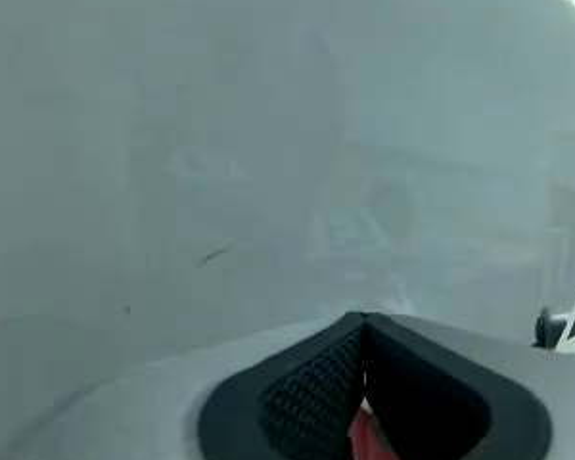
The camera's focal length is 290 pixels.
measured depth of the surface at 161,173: 5 inches
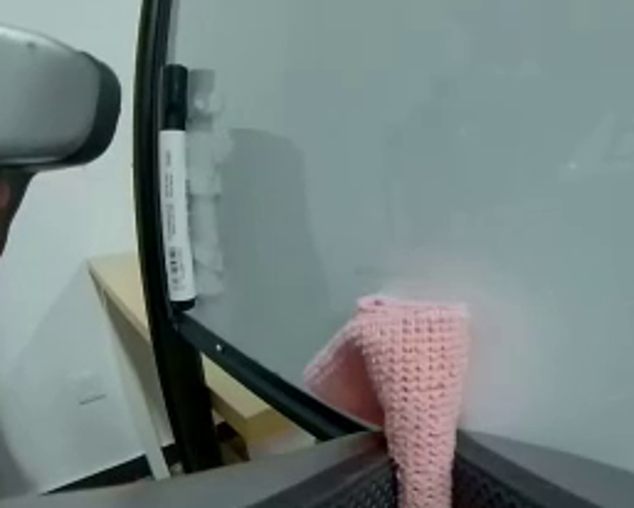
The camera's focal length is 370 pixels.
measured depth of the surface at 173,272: 9 inches
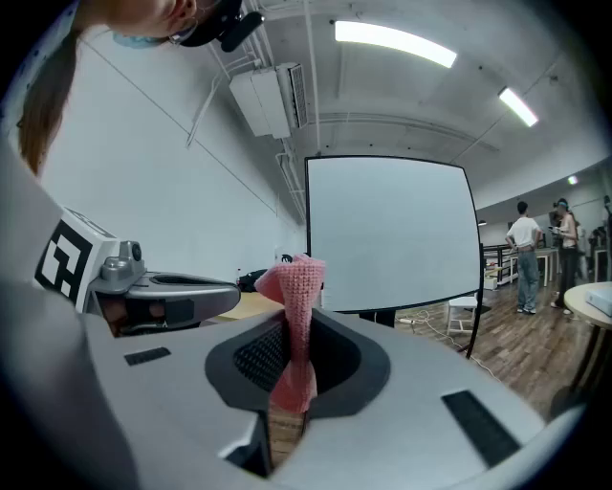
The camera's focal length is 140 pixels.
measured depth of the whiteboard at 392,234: 28 inches
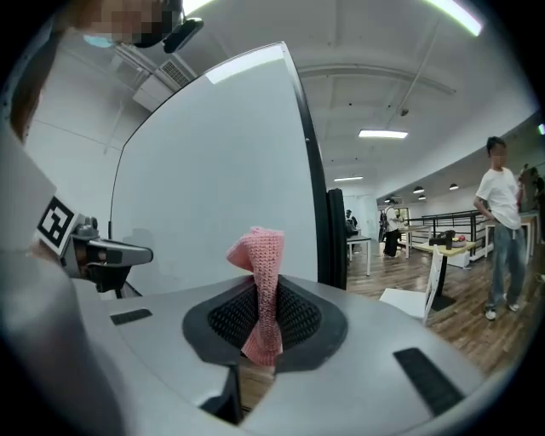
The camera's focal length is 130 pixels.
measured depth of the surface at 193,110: 12 inches
